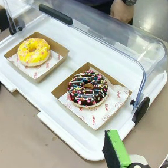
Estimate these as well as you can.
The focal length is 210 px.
Give your best guess for how wide the yellow-glazed sprinkled donut at x=33, y=52 is. 0.095 m
Camera-to-yellow-glazed sprinkled donut at x=33, y=52 range? 0.583 m
